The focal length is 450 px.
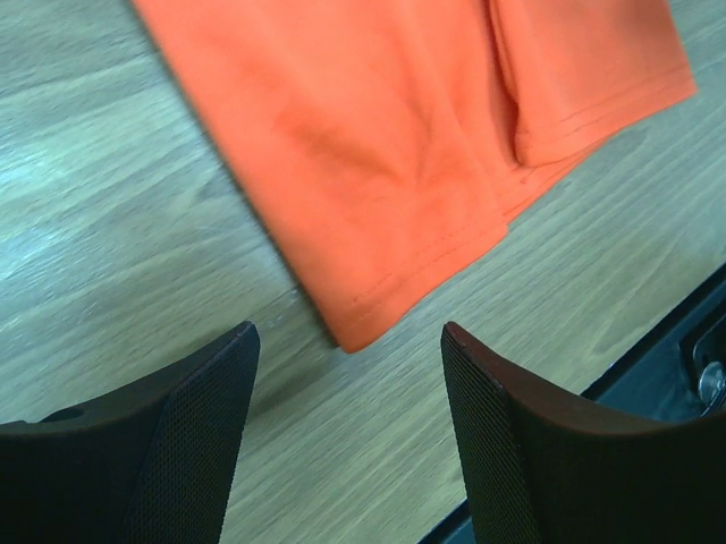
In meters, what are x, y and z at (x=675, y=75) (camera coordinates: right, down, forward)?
(0.153, -0.100, 0.218)

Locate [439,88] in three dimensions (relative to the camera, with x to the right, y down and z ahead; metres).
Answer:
(0.029, -0.074, 0.174)

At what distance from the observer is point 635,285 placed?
0.850 ft

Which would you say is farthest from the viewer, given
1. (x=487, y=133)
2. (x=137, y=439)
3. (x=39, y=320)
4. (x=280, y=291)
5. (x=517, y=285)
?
(x=517, y=285)

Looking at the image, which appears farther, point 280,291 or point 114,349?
point 280,291

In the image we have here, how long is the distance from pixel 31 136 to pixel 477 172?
153mm

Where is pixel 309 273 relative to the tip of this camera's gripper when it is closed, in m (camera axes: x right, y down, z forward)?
(-0.014, -0.020, 0.012)

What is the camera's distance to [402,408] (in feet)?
0.65

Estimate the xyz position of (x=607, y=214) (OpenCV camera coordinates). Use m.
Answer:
(0.132, -0.034, 0.241)

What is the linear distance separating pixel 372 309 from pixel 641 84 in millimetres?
173

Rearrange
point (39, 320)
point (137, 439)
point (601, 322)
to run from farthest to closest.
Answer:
1. point (601, 322)
2. point (39, 320)
3. point (137, 439)

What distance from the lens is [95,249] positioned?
0.14 metres

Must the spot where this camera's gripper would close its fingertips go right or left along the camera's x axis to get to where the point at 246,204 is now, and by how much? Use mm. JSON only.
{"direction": "left", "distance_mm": 36}

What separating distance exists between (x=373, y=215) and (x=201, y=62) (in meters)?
0.08

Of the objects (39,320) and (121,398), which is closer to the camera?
(121,398)

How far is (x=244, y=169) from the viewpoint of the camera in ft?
0.49

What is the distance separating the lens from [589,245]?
0.778ft

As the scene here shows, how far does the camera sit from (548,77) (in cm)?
18.7

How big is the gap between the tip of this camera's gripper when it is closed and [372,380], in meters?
0.05

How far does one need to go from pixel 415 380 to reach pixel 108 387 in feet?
0.39

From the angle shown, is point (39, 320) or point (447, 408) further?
point (447, 408)

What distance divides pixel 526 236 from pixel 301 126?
123 mm

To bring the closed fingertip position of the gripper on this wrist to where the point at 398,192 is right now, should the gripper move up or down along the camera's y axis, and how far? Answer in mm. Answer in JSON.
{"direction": "up", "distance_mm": 53}

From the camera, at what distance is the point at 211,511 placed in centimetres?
10.6

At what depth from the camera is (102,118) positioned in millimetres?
135

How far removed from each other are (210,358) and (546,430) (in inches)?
3.13

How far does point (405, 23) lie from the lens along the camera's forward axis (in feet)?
0.55
